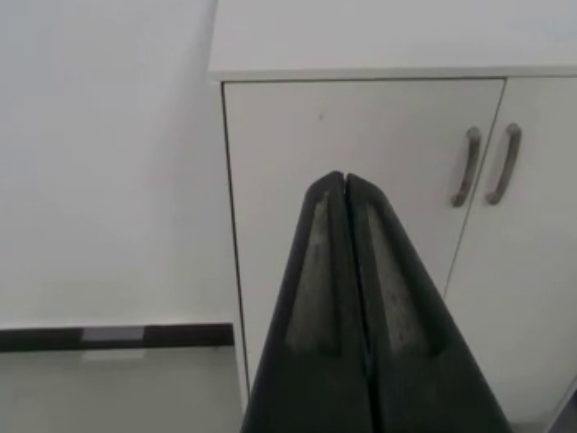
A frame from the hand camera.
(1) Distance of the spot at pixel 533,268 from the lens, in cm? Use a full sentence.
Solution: The spot at pixel 533,268 appears at a camera distance of 58.4 cm.
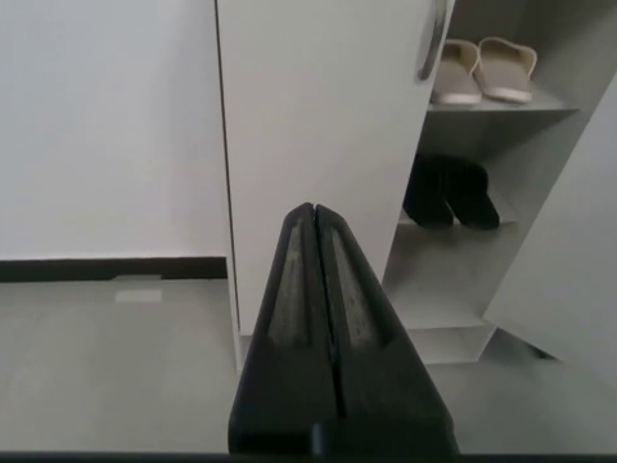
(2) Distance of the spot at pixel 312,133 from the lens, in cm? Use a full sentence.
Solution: The spot at pixel 312,133 appears at a camera distance of 48.2 cm.
